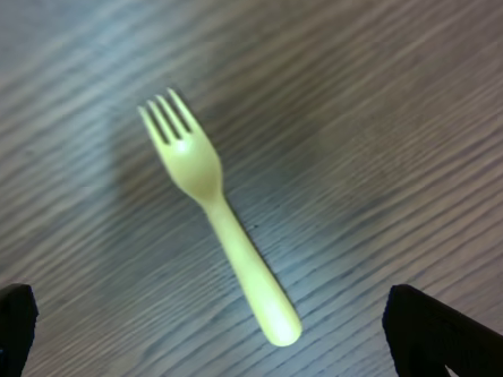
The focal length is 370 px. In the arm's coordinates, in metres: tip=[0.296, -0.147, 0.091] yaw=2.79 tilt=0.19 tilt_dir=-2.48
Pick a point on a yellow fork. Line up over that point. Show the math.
Yellow fork: at (188, 155)
Going straight down, the gripper lands at: (186, 191)
Gap right in the image ≈ 0.002 m
Gap up in the image ≈ 0.019 m
Image right, in the arm's axes = (cos(yaw), sin(yaw)) = (cos(2.79), sin(2.79)) = (-0.939, 0.344)
Image up, in the arm's axes = (-sin(yaw), cos(yaw)) = (-0.344, -0.939)
Move = gap right · image right + gap up · image up = 0.002 · (-0.939, 0.344) + 0.019 · (-0.344, -0.939) = (-0.008, -0.017) m
Target = tip + move = (0.296, -0.147) + (-0.008, -0.017) = (0.288, -0.164) m
Distance to move = √((-0.008)² + (-0.017)²) = 0.019 m
Lined up before the move (within 0.02 m)? 0.019 < 0.02, so yes
